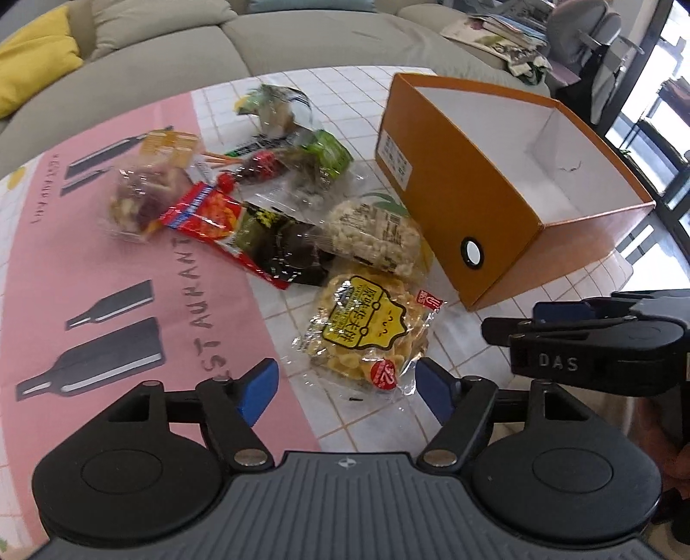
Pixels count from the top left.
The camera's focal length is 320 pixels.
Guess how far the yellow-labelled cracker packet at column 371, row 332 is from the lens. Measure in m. 0.215 meters
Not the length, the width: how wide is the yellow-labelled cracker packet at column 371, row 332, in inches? 3.4 inches
